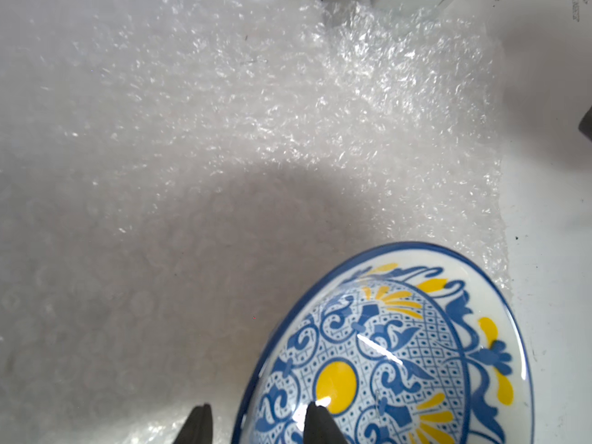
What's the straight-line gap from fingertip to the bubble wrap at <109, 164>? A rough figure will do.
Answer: 10 cm
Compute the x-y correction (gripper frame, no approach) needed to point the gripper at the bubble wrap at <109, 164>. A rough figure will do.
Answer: left 6 cm, up 6 cm
